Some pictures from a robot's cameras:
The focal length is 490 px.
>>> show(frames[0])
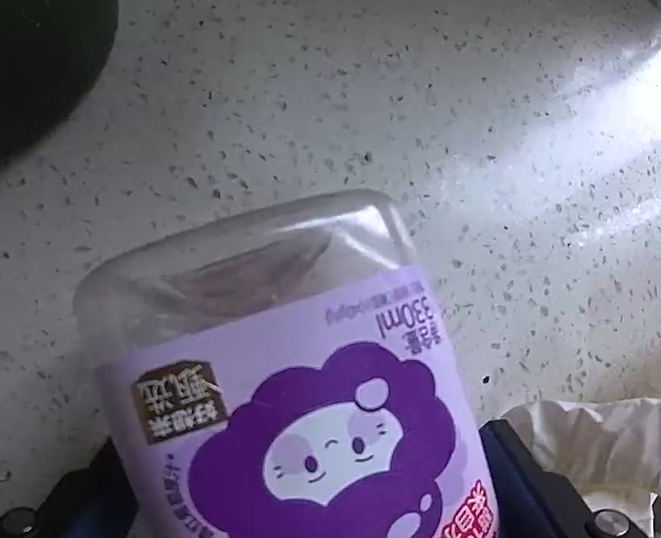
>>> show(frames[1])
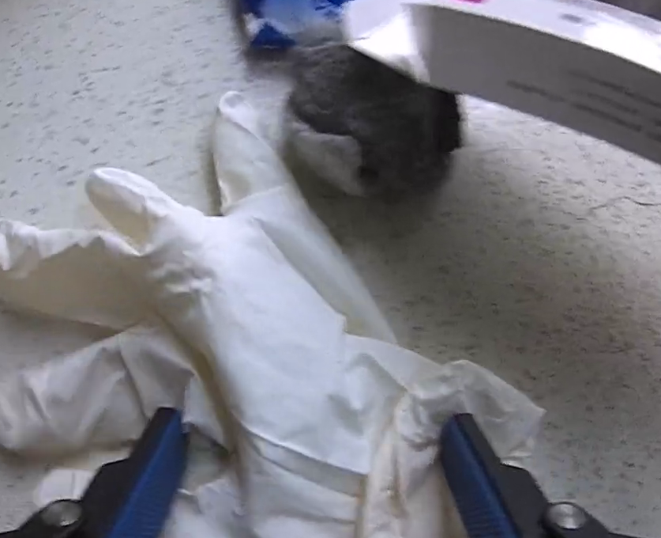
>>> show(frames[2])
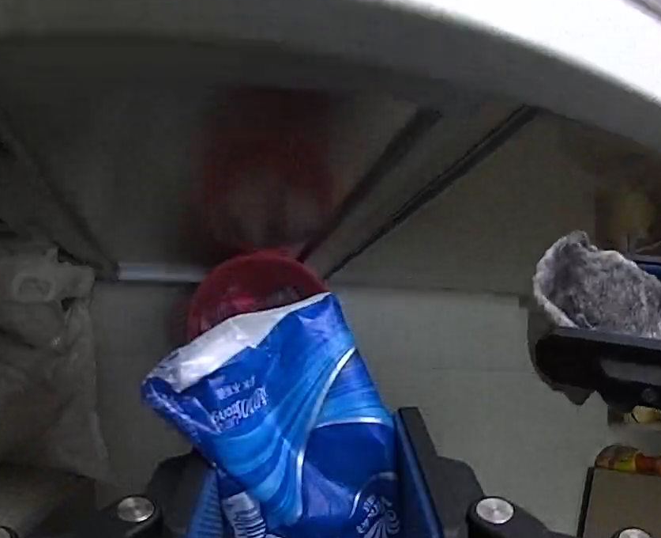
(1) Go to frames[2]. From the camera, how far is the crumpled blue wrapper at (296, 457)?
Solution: 93 millimeters
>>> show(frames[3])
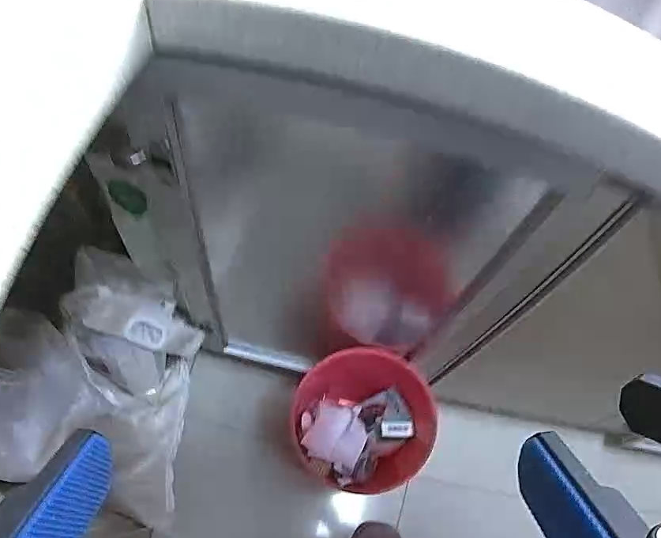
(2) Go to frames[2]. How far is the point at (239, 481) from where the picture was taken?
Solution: 86 millimeters
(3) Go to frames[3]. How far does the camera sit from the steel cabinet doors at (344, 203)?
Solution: 412 millimeters
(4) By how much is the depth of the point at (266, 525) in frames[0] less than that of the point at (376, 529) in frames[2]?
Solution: 28 millimeters
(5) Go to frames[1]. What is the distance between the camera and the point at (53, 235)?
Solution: 111 millimeters
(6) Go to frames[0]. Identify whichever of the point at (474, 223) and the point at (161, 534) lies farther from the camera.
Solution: the point at (474, 223)
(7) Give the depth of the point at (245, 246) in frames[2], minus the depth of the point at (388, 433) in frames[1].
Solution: 588 millimeters
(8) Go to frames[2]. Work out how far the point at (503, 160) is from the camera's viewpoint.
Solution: 404 millimeters
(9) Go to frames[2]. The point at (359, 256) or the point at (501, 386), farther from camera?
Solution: the point at (501, 386)
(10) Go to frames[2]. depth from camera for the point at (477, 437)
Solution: 1018 millimeters
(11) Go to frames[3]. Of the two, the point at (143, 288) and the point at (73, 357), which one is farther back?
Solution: the point at (143, 288)
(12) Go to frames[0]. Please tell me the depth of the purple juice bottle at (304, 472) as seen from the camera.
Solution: 68 millimeters
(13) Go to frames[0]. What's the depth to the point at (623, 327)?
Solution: 133 millimeters
